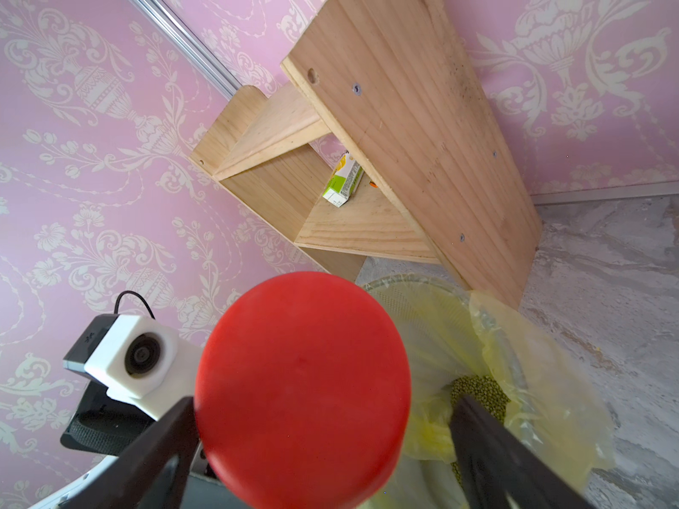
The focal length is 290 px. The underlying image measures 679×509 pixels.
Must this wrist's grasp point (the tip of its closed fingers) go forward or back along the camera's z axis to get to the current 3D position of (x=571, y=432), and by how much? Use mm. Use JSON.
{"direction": "forward", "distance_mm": 95}

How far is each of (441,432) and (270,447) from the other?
16.84 inches

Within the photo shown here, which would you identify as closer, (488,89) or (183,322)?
(488,89)

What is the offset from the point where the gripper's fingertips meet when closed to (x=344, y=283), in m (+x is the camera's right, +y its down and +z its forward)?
(0.007, -0.040, 0.002)

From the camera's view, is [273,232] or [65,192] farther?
[273,232]

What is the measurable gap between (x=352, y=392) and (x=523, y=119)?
53.9 cm

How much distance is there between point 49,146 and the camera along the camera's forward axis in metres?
0.50

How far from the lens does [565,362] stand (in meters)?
0.22

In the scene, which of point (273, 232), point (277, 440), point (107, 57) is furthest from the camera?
point (273, 232)

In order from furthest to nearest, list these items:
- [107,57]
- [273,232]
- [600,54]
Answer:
[273,232], [107,57], [600,54]

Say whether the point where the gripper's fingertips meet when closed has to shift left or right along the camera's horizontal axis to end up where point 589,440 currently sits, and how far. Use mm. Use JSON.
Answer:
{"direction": "right", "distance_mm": 164}

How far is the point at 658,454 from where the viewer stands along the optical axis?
1.074ft

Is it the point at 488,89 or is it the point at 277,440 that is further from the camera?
the point at 488,89

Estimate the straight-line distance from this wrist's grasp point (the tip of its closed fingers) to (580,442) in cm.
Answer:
19.4

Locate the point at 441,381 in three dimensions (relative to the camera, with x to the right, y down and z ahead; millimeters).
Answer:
(156, 183, 457)

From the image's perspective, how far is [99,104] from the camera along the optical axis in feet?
1.79

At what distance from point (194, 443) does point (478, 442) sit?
87mm

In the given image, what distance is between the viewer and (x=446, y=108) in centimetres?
32.7

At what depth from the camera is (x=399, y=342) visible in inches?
3.63

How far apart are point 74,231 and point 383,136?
63.0 centimetres

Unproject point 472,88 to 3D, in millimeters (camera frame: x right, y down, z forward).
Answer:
(161, -189, 357)

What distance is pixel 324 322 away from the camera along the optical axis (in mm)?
92

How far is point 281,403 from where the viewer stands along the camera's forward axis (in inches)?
3.16

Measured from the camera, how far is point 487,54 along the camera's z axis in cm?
41.5

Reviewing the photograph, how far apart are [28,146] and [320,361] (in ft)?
2.38

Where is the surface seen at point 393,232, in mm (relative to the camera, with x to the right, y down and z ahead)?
(82, -32, 446)

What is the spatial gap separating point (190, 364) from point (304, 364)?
0.410 ft
